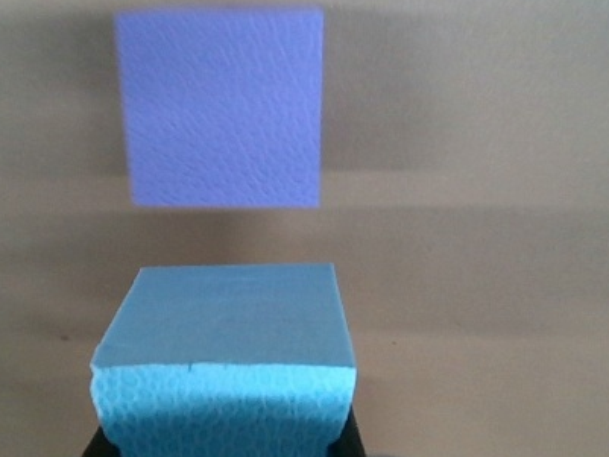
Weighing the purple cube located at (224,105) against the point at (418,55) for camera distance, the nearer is the purple cube located at (224,105).
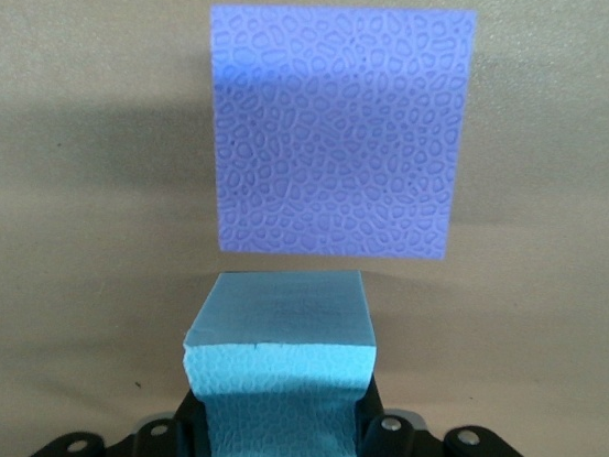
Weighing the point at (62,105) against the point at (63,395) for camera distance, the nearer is the point at (62,105).
